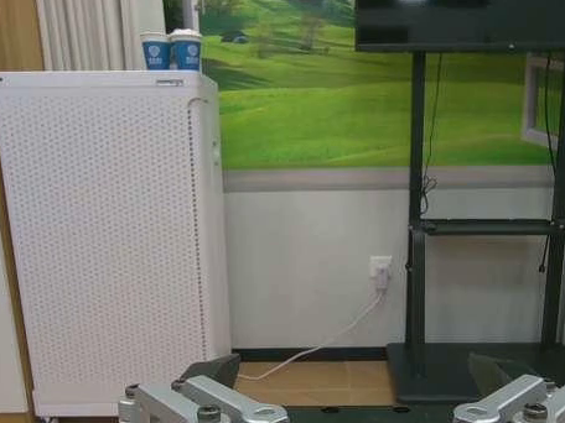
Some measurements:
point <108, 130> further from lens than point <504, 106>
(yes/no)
no

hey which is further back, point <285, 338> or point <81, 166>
Looks like point <285, 338>.

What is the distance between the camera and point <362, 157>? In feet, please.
About 6.0 ft.

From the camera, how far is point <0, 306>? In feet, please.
That's 4.8 ft.

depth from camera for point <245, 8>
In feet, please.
Close to 5.9 ft.

